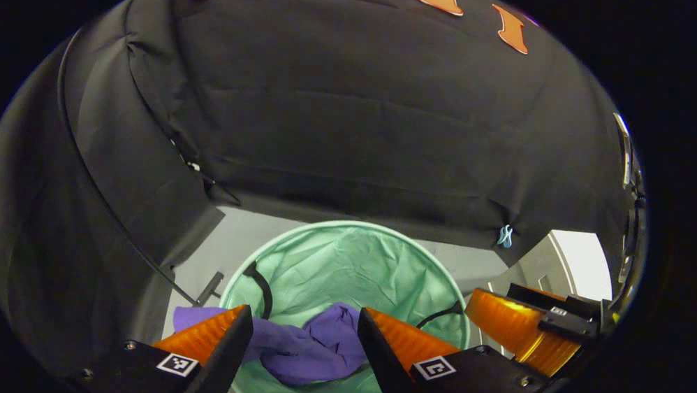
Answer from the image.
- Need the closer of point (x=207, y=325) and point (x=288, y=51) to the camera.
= point (x=207, y=325)
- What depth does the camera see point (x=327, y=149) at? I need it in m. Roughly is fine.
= 0.66
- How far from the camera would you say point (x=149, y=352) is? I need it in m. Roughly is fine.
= 0.04
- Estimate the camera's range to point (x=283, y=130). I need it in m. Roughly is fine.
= 0.61
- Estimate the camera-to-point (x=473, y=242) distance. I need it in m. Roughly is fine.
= 0.96
